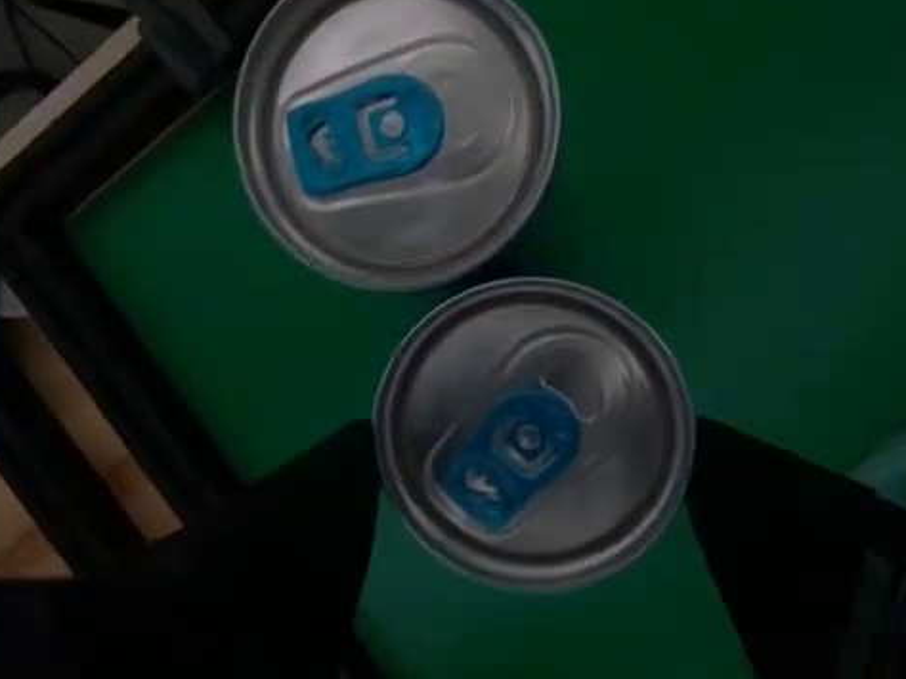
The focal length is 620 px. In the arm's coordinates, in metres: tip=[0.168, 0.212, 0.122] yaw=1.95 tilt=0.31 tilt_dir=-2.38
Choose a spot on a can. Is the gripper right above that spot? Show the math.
Can: at (536, 427)
Going straight down, the gripper lands at: (524, 448)
Gap right in the picture ≈ 0.002 m
Gap up in the picture ≈ 0.006 m
Picture right, in the arm's axes = (cos(yaw), sin(yaw)) = (cos(1.95), sin(1.95)) = (-0.370, 0.929)
Picture up, in the arm's axes = (-sin(yaw), cos(yaw)) = (-0.929, -0.370)
Move = gap right × picture right + gap up × picture up = 0.002 × (-0.370, 0.929) + 0.006 × (-0.929, -0.370) = (-0.006, 0.000) m
New position = tip + move = (0.168, 0.212) + (-0.006, 0.000) = (0.162, 0.212) m
Distance to move = √((-0.006)² + 0.000²) = 0.006 m
Lined up (within 0.02 m)? 0.006 < 0.02, so yes
